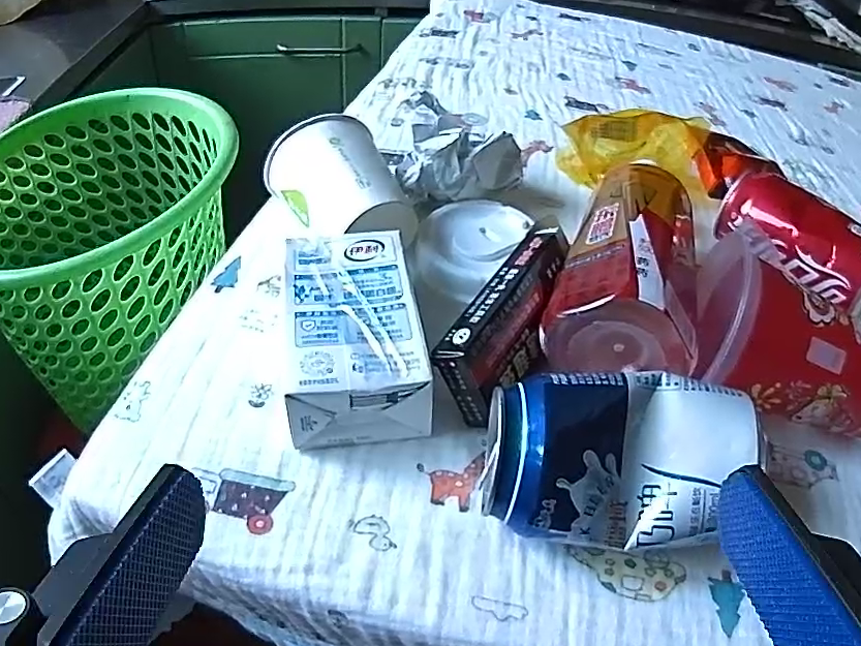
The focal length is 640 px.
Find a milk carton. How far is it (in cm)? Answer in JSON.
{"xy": [361, 376], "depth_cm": 26.3}
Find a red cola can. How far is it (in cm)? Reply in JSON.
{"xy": [837, 260], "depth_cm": 33.5}
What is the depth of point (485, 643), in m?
0.224
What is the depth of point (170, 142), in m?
0.535
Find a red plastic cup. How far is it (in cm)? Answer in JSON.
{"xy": [768, 339], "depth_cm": 26.2}
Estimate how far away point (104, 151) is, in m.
0.538
